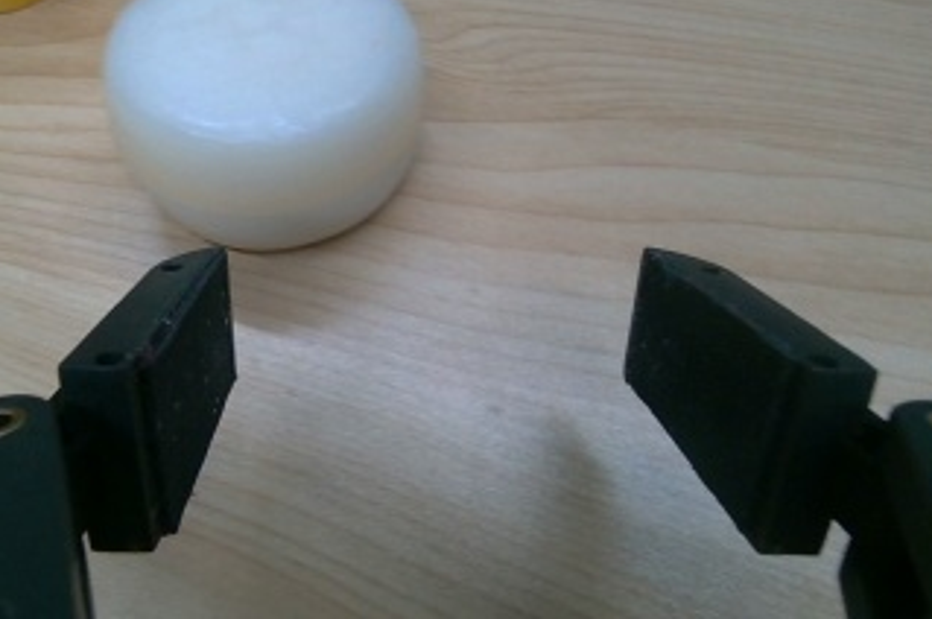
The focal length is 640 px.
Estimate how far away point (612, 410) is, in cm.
12.0
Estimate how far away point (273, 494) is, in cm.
11.3
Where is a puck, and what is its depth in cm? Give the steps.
Position in the image: (264, 94)
Opposite edges: (111, 126), (423, 74)
Size in the image = √((423 − 111)² + (126 − 74)²) = 316 px
Real size ≈ 6.2 cm
Distance = focal length × real size / size in the image = 640 × 6.2 / 316 = 12.6 cm
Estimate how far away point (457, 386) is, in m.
0.12
